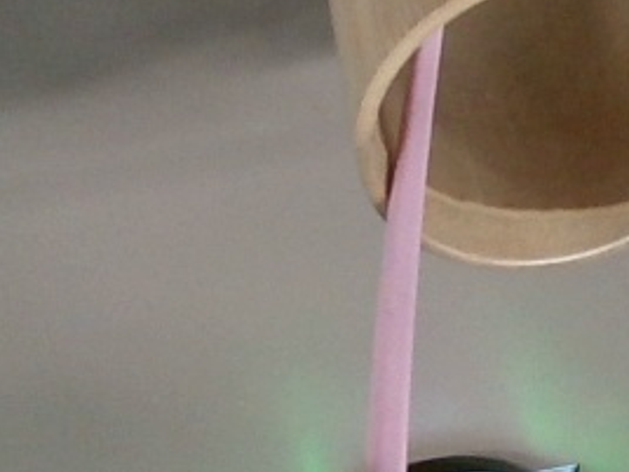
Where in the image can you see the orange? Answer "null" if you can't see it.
null
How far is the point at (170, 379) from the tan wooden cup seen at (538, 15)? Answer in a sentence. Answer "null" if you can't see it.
The segment joining the point at (170, 379) and the tan wooden cup seen at (538, 15) has a length of 0.269 meters.
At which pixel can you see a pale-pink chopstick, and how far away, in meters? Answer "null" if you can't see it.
(397, 344), 0.167 meters
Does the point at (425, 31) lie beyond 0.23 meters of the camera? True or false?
False
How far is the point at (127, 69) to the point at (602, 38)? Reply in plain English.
Straight-line distance, the point at (127, 69) to the point at (602, 38): 0.156 meters.
